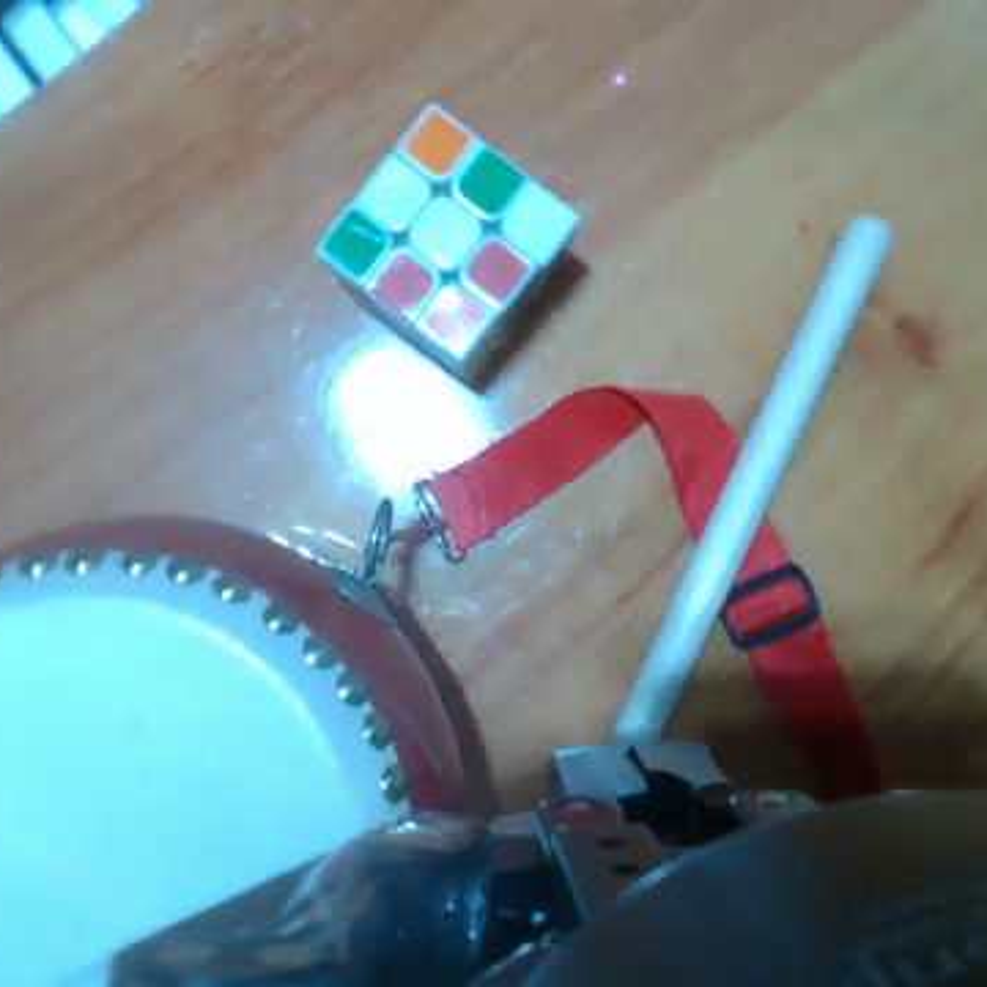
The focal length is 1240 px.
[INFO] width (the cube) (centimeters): 6
